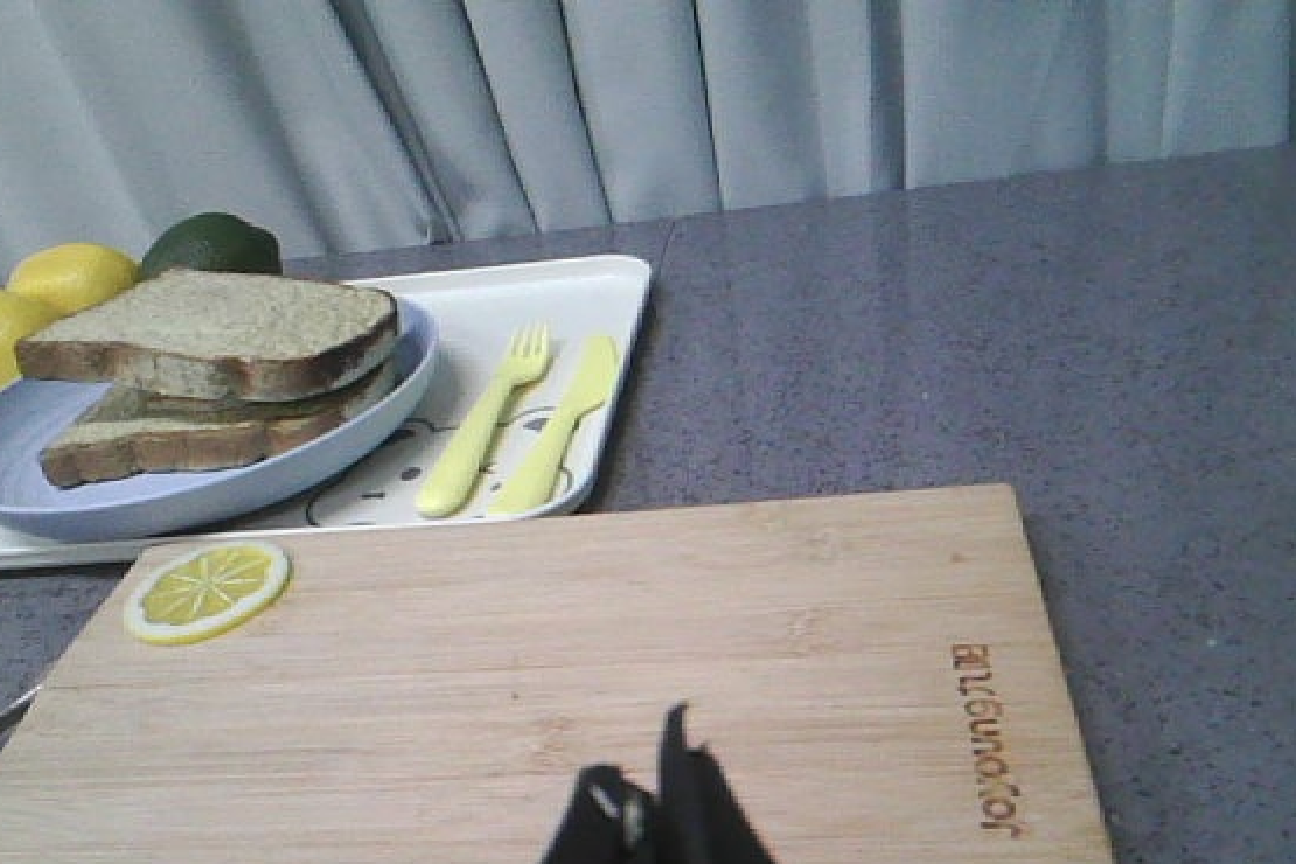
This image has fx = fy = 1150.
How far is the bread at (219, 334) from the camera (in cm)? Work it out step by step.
Real size: about 14.9 cm
Edges: (51, 325), (391, 345)
Size in the image = sqrt((391 - 51)^2 + (345 - 325)^2) = 341 px
Distance = focal length * real size / size in the image = 1150 * 14.9 / 341 = 50.2 cm
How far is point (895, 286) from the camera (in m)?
0.589
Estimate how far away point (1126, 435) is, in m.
0.442
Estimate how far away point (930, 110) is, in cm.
67.5
